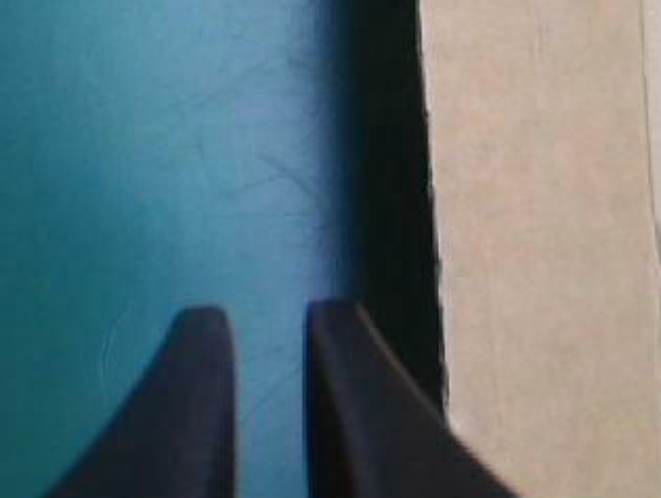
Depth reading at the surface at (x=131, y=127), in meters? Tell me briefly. I'd estimate 0.269 m.
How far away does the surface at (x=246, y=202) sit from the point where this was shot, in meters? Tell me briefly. About 0.277 m from the camera.
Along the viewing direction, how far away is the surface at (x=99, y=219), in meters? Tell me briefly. About 0.270 m from the camera.
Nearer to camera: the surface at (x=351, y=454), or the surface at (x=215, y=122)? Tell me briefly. the surface at (x=351, y=454)
